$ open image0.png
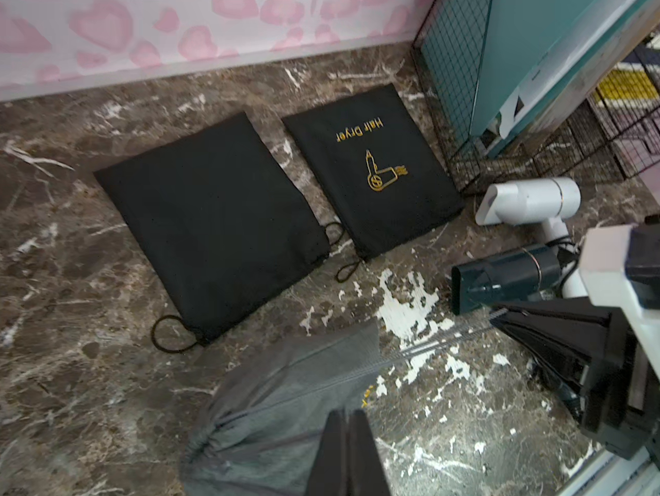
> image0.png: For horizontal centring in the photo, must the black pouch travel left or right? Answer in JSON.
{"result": "right"}
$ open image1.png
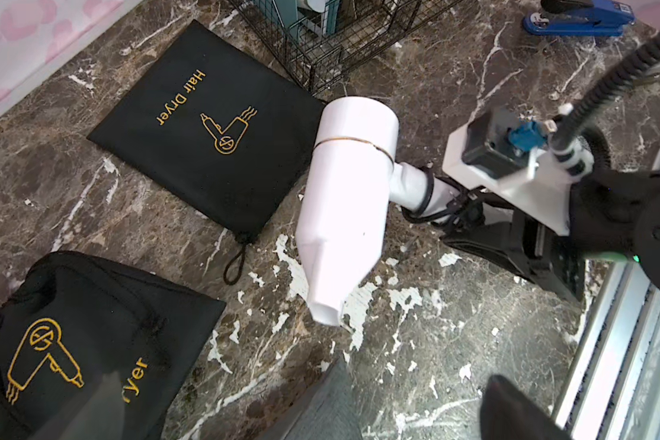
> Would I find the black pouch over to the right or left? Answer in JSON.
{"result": "left"}
